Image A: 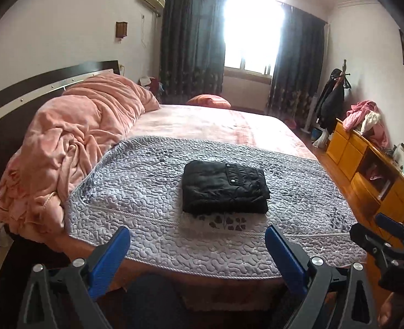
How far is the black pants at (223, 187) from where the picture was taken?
The camera is 577 millimeters from the black pants at (223, 187).

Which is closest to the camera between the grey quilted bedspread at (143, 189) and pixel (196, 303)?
Pixel (196, 303), I think.

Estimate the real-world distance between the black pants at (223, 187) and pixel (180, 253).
That's roughly 267 millimeters.

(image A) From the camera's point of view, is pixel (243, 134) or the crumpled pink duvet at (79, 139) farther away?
Pixel (243, 134) sits farther back.

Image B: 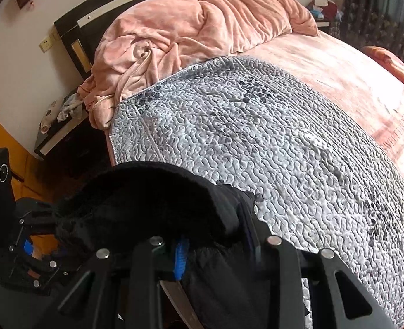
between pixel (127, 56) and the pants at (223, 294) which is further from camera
Pixel (127, 56) is further away.

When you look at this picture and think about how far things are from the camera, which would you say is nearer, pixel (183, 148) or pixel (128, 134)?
Pixel (183, 148) sits closer.

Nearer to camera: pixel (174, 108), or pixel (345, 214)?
Going with pixel (345, 214).

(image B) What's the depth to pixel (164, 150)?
Around 554 millimeters.

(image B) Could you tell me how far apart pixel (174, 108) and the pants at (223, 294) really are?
approx 589 millimeters

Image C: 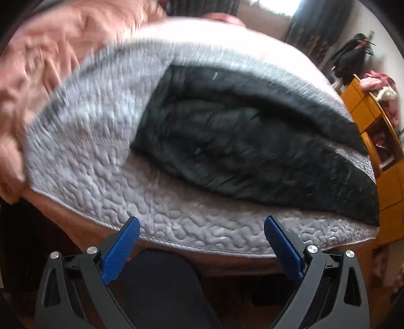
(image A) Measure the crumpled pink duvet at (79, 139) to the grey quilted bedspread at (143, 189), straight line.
381 millimeters

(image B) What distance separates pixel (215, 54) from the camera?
Maybe 647 millimeters.

